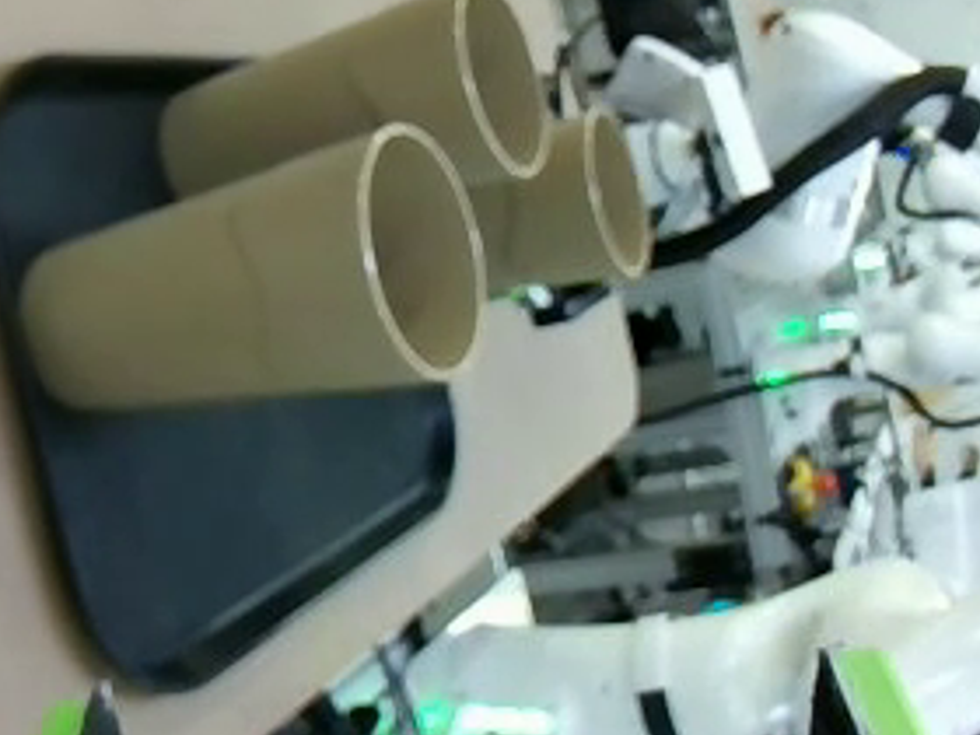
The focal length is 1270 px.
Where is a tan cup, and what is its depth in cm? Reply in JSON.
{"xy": [327, 274], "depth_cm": 38.9}
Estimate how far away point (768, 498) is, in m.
2.217
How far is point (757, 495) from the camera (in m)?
2.229
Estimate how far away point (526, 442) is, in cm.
87.1
